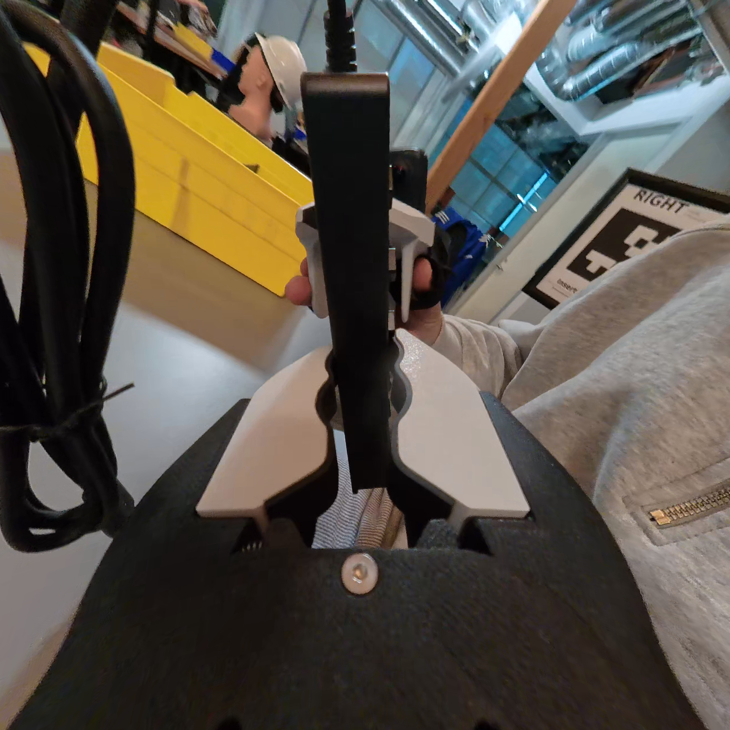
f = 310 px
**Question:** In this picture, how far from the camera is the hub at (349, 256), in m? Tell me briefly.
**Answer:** The hub at (349, 256) sits 0.09 m from the camera.

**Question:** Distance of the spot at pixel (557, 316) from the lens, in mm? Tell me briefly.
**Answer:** In this image, the depth of the spot at pixel (557, 316) is roughly 331 mm.

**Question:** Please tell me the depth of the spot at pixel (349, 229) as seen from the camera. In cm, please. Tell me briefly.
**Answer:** The spot at pixel (349, 229) is at a depth of 9 cm.

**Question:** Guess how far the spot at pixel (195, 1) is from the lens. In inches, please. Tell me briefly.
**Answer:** The range from the camera to the spot at pixel (195, 1) is 128 in.

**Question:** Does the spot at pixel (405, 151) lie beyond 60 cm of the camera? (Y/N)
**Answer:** N

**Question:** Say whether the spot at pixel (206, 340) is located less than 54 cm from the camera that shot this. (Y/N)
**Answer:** Y

